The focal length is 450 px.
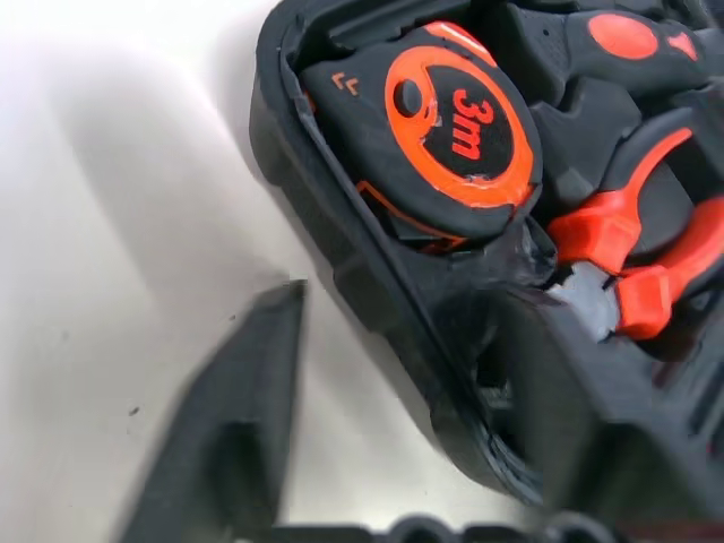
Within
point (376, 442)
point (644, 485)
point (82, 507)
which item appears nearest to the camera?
point (644, 485)

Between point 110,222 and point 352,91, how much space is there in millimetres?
63

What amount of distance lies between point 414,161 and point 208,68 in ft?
0.209

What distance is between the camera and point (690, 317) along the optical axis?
131mm

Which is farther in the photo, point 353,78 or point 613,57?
point 613,57

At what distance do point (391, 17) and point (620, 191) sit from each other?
0.263ft

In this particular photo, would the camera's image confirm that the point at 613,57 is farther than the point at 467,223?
Yes

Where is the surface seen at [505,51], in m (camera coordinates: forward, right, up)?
(0.135, 0.043, 0.067)

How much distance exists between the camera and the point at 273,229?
11.6 centimetres

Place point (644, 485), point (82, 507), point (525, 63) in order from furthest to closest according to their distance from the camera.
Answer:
1. point (525, 63)
2. point (82, 507)
3. point (644, 485)

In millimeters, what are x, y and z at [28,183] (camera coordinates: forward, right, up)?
(98, -73, 20)

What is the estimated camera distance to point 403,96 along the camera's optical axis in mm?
103

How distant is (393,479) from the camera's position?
0.110 meters

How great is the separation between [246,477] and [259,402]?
1.2 centimetres

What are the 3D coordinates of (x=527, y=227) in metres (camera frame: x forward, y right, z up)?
(0.117, 0.043, 0.012)

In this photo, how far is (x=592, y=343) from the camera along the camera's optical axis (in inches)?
2.95

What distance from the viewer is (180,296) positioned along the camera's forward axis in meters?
0.103

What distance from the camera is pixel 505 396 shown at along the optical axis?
10.0 centimetres

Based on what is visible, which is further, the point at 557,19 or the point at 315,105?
the point at 557,19

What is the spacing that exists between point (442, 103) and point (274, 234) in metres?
0.053

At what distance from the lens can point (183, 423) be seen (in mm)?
63

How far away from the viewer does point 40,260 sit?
0.095 metres

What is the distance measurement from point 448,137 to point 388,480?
0.085 m
